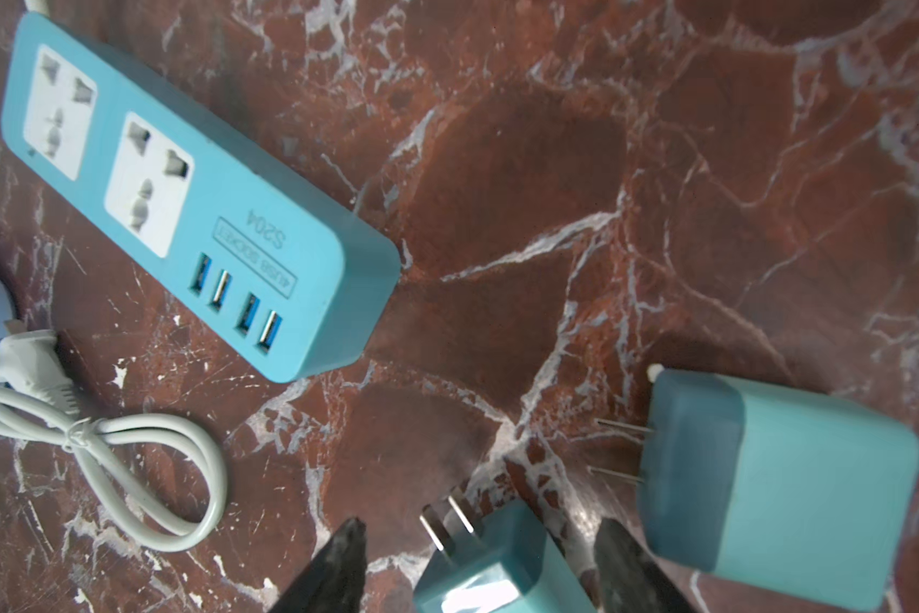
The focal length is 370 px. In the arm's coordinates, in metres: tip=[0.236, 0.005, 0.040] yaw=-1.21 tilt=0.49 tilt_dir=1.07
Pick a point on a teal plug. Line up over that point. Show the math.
Teal plug: pixel (498, 593)
Going straight down, the gripper lands at: (503, 474)
Gap right in the picture ≈ 0.008 m
Gap up in the picture ≈ -0.013 m
Picture right, in the arm's axes = (cos(yaw), sin(yaw)) = (cos(-1.21), sin(-1.21)) = (0.353, -0.936)
Picture up, in the arm's axes = (-sin(yaw), cos(yaw)) = (0.936, 0.353)
Move = gap right · picture right + gap up · picture up = 0.008 · (0.353, -0.936) + (-0.013) · (0.936, 0.353) = (-0.009, -0.012) m
Goal = tip + move = (0.236, 0.005) + (-0.009, -0.012) = (0.227, -0.007) m
Distance to move = √((-0.009)² + (-0.012)²) = 0.015 m
Lined up before the move (within 0.02 m)? 0.015 < 0.02, so yes
